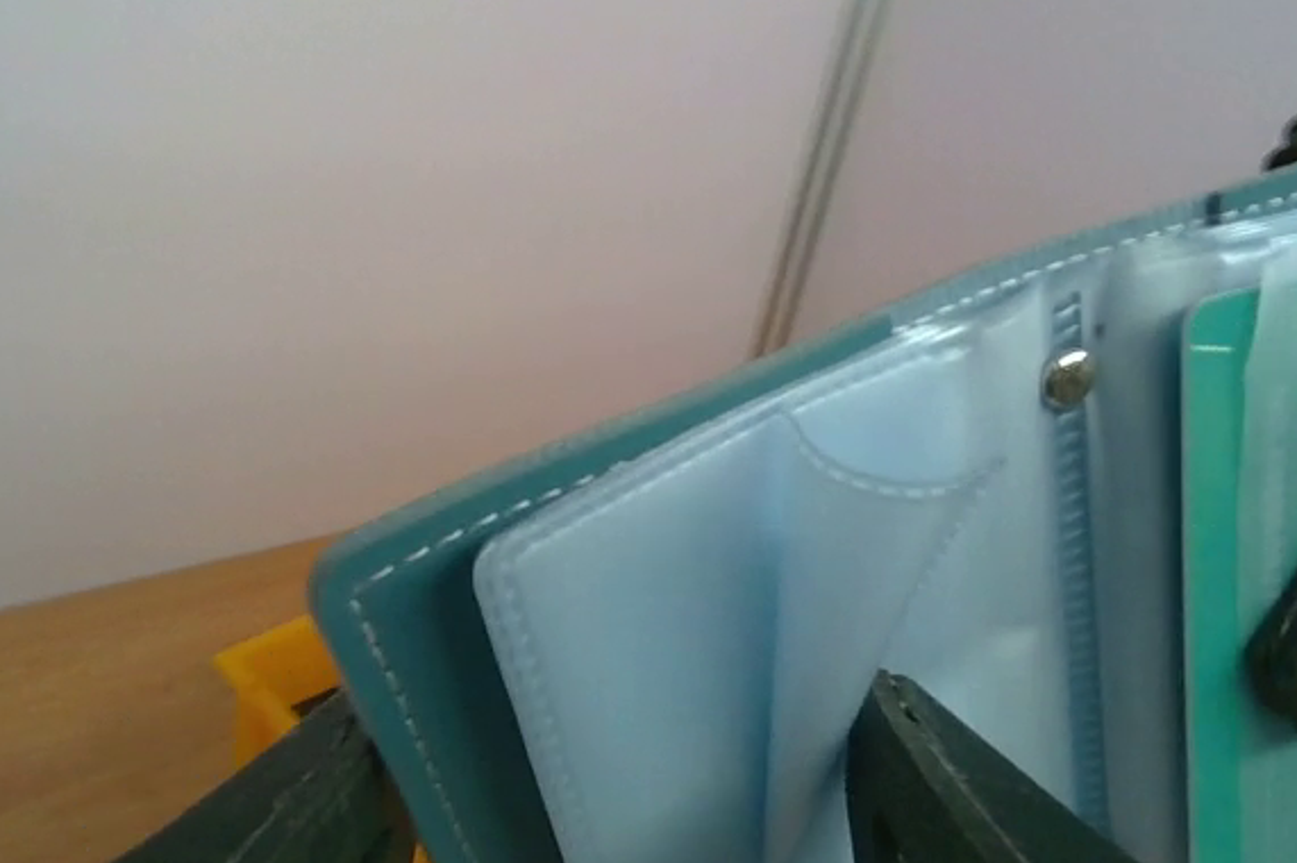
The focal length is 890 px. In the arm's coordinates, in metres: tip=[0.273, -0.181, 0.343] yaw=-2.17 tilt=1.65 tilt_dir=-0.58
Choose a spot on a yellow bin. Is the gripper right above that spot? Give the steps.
Yellow bin: pixel (275, 671)
Spot straight below the gripper: (634, 723)
Gap right in the image ≈ -0.141 m
Gap up in the image ≈ 0.304 m
Image right, in the arm's axes = (cos(yaw), sin(yaw)) = (cos(-2.17), sin(-2.17)) = (-0.564, -0.826)
Image up, in the arm's axes = (-sin(yaw), cos(yaw)) = (0.826, -0.564)
Move = gap right * image right + gap up * image up = -0.141 * (-0.564, -0.826) + 0.304 * (0.826, -0.564) = (0.331, -0.055) m
Goal = tip + move = (0.273, -0.181) + (0.331, -0.055) = (0.604, -0.236) m
Length of the move = sqrt(0.331^2 + (-0.055)^2) = 0.336 m
Lined up (within 0.02 m)? 0.336 >= 0.02, so no
